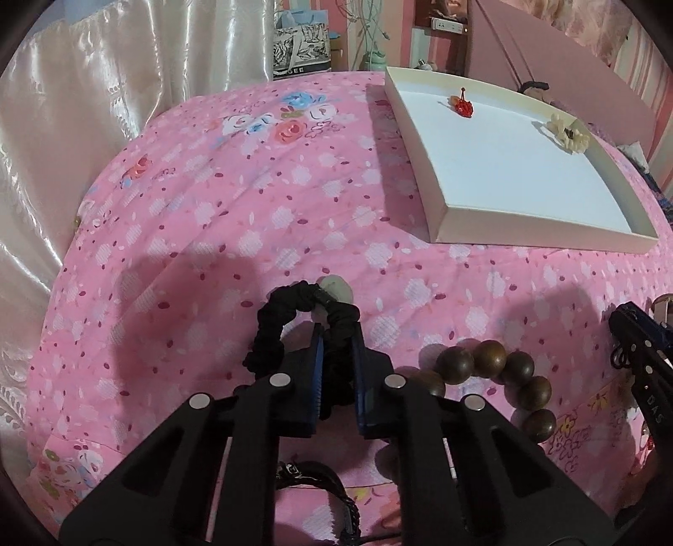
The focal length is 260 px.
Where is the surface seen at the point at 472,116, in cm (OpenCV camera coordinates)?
(15.9, -17.7, 23.6)

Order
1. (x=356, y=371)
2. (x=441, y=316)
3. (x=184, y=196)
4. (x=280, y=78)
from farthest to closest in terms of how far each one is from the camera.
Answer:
(x=280, y=78) > (x=184, y=196) > (x=441, y=316) > (x=356, y=371)

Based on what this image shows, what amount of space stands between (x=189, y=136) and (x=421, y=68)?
1.134 metres

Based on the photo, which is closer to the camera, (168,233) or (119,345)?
(119,345)

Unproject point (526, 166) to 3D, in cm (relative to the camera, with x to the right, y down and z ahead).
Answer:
(18.9, -10.1, 19.3)

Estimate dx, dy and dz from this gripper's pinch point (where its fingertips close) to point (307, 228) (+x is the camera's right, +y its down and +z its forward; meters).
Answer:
(-0.017, -0.059, 0.029)

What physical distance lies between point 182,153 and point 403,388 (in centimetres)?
25.6

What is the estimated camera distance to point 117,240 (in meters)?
0.151

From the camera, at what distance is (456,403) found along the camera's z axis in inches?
2.56

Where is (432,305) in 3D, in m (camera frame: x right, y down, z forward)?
(0.052, 0.020, 0.132)

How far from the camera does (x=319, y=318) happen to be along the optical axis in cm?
13.0

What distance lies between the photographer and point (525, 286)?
13.4cm

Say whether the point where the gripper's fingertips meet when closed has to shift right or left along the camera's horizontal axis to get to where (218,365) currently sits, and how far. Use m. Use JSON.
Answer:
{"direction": "left", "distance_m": 0.060}

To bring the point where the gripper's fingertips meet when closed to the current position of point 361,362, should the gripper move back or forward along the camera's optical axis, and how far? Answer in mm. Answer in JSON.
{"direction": "back", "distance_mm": 46}

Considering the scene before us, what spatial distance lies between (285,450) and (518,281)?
0.164 metres

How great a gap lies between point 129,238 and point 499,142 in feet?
1.153

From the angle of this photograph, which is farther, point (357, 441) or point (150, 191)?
point (150, 191)

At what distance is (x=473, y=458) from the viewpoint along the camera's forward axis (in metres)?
0.045

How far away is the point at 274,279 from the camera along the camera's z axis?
14.2 cm

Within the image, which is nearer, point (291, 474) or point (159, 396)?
point (291, 474)

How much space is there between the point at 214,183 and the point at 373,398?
17.1 centimetres

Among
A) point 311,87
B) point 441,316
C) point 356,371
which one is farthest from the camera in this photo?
point 311,87

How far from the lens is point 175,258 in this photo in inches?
5.02

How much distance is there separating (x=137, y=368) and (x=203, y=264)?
76mm

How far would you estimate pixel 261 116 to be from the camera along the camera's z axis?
0.216 m

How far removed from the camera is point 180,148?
20.7 cm

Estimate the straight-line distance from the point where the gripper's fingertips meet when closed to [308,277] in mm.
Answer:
35
